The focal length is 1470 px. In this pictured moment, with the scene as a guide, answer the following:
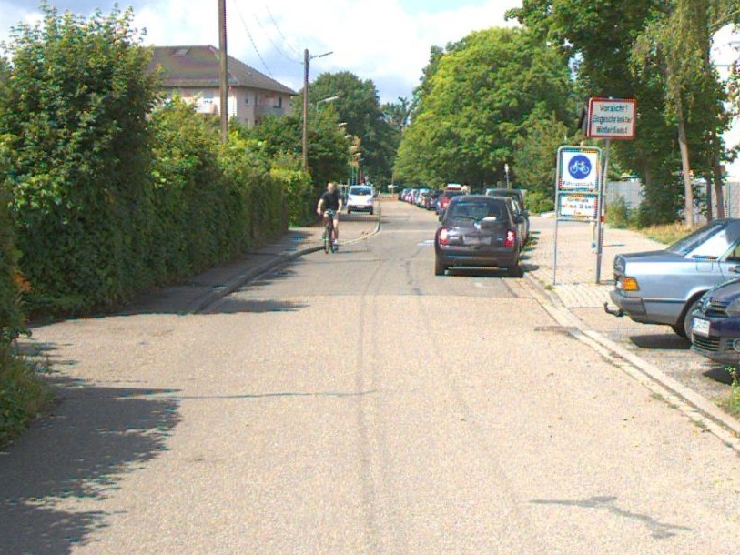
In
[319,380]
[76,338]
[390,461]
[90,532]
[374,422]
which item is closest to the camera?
[90,532]

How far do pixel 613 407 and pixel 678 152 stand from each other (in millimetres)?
39952

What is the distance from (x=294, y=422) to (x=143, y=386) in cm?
209

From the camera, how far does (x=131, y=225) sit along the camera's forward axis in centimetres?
2038

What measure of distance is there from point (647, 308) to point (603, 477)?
7374 millimetres

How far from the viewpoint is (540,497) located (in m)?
7.71

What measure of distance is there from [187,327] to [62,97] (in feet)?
10.5

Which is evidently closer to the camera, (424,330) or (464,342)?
(464,342)

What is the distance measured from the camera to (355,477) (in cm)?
811

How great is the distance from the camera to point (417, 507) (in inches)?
295

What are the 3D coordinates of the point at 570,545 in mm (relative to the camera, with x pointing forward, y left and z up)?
(6655, -904, -1149)

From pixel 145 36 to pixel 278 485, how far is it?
11204 mm

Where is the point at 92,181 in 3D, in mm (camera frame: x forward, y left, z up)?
(18206, 3410, 1133)

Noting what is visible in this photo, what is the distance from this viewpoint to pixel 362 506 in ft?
24.3

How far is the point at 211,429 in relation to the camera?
9661 millimetres

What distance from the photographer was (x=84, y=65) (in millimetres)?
17879

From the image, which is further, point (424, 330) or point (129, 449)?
point (424, 330)

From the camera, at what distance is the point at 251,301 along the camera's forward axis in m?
21.2

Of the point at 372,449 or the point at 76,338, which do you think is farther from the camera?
the point at 76,338

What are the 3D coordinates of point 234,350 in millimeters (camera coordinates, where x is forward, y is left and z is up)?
(14601, 1336, -683)

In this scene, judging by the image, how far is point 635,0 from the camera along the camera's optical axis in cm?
4692

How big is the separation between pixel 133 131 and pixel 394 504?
12.0 metres

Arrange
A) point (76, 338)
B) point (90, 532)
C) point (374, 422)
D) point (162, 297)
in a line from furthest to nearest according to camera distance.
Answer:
1. point (162, 297)
2. point (76, 338)
3. point (374, 422)
4. point (90, 532)
